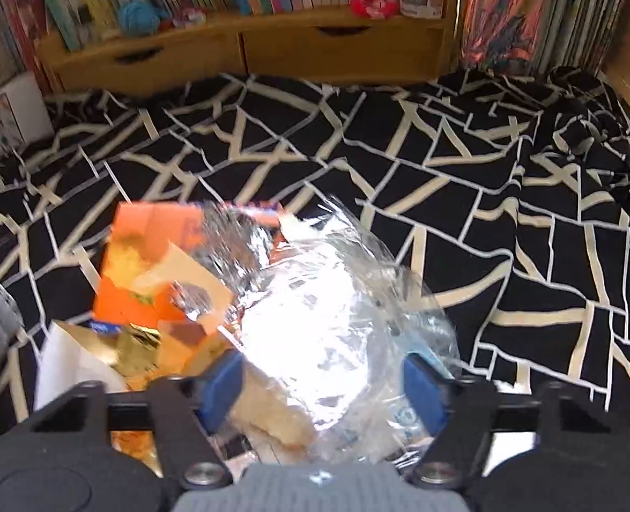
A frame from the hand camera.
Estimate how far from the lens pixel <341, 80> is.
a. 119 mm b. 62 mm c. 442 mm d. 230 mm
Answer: c
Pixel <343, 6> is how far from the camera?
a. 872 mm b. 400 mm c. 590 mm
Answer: b
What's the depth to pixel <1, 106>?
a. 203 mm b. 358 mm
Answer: b
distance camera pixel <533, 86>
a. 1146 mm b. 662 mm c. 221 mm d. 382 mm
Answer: d
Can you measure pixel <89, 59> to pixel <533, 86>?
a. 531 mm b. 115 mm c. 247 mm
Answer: a
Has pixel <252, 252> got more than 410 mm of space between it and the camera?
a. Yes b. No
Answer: b
